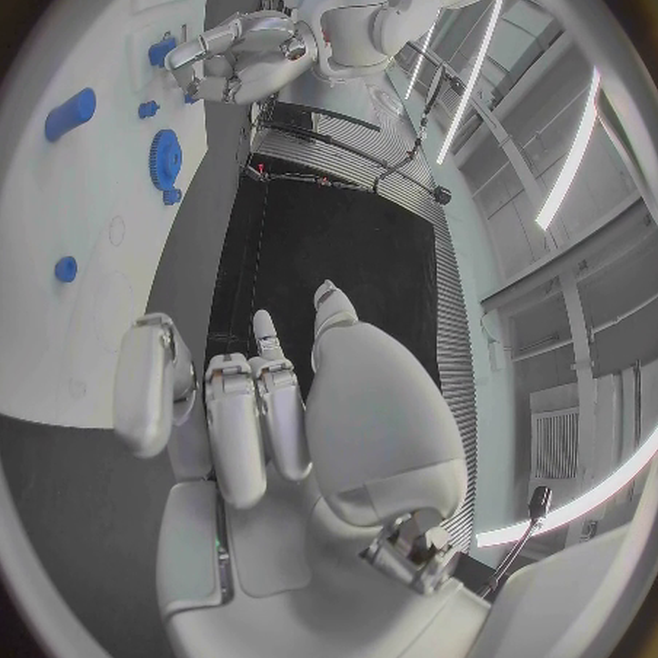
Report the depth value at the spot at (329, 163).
Roughly 118.7cm
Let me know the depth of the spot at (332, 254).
Roughly 99.7cm
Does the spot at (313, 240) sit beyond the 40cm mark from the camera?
Yes
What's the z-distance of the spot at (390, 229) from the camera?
Roughly 116.1cm
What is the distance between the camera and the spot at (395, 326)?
Roughly 109.7cm
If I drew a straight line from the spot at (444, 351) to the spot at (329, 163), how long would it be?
Roughly 133.1cm
